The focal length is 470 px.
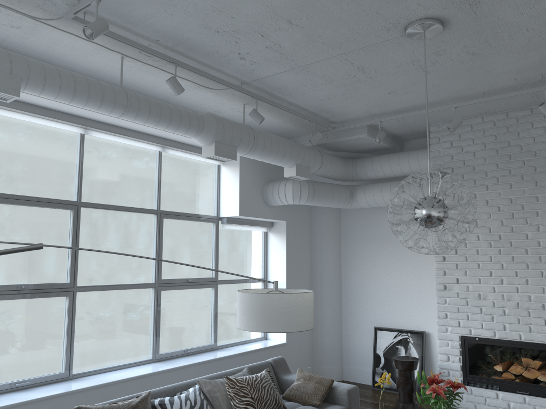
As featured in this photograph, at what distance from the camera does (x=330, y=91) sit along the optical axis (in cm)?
447

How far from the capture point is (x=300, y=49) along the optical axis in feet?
11.7

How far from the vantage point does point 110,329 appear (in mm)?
21440

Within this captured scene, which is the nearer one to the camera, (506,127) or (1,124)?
(506,127)

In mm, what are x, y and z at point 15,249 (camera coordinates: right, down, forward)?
(-1229, 215, 2258)

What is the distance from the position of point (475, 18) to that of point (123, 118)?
262 centimetres

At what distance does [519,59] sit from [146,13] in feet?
9.35

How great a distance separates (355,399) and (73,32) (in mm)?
3698

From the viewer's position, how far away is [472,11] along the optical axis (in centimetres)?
302

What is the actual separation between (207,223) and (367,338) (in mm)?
21025

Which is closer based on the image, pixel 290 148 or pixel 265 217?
pixel 290 148

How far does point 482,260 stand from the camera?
16.4ft

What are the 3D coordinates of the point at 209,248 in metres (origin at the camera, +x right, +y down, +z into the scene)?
(-3.49, 2.46, 26.15)

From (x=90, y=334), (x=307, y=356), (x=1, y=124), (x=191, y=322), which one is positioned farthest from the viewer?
(x=191, y=322)

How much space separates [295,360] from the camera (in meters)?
6.22

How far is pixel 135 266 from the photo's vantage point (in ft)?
74.7

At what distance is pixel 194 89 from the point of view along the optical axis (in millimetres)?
4410

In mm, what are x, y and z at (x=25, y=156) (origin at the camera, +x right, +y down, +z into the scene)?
(-10166, -1981, 19409)

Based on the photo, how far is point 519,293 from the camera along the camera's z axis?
4778 millimetres

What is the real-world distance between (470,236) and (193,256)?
22.1 metres

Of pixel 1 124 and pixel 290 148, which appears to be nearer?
pixel 290 148

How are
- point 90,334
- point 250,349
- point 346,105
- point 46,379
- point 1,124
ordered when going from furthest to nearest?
point 90,334, point 1,124, point 250,349, point 346,105, point 46,379

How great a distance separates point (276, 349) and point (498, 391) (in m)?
2.51
